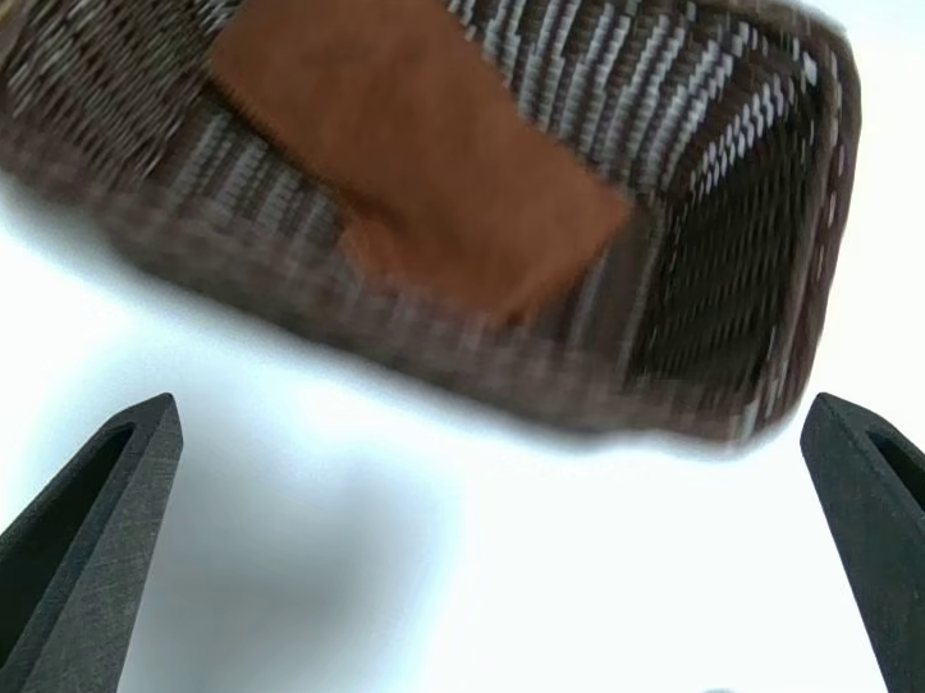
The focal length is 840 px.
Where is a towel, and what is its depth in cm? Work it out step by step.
Position in the image: (416, 146)
Endpoints: (339, 206), (493, 64)
Size in pixels = √((493 − 339)² + (206 − 64)²) = 209 px
Real size ≈ 8.9 cm
Depth = focal length × real size / size in pixels = 840 × 8.9 / 209 = 35.8 cm
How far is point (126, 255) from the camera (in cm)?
37.3
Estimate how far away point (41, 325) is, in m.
0.35
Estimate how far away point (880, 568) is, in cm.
10.7
